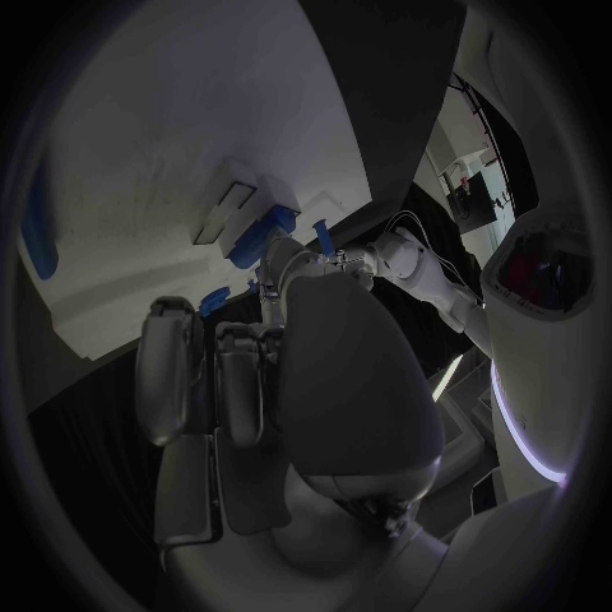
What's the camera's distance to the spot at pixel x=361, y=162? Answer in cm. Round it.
approx. 14 centimetres
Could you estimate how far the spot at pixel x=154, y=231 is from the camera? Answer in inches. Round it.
approx. 3 inches
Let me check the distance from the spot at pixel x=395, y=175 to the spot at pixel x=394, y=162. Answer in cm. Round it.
approx. 5 centimetres
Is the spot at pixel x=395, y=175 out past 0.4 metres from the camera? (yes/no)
no
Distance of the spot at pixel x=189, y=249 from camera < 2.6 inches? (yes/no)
no
